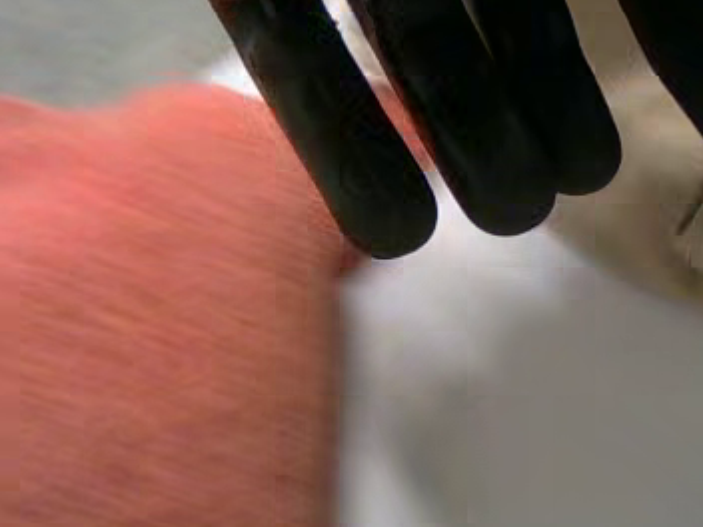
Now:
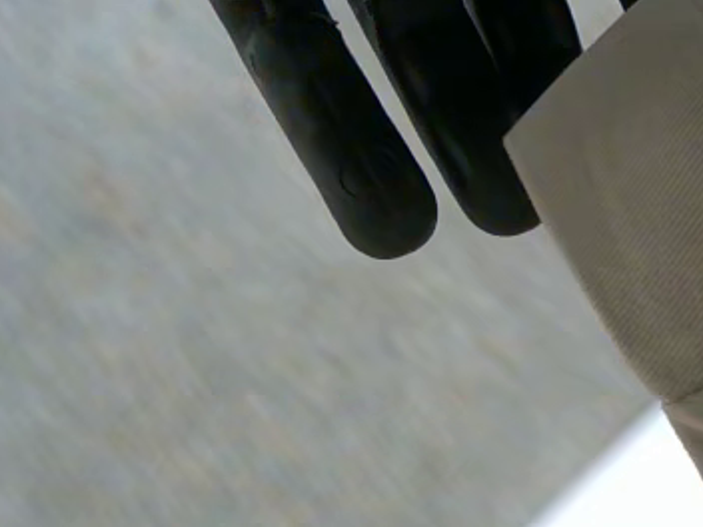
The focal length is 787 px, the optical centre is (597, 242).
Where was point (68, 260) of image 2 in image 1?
out of view
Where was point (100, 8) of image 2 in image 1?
out of view
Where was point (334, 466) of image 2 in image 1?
out of view
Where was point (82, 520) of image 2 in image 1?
out of view
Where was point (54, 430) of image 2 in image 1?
out of view
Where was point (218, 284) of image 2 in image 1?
out of view
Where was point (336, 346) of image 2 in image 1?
out of view
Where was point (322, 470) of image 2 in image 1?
out of view
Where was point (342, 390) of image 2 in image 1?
out of view
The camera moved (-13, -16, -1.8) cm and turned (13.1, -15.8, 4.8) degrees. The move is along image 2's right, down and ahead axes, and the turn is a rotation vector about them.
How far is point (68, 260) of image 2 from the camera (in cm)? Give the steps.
Match in image 1: out of view, so can't triangulate
Depth ≈ 53.6 cm
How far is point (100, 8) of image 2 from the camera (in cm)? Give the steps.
Match in image 1: out of view, so can't triangulate
Depth ≈ 52.8 cm
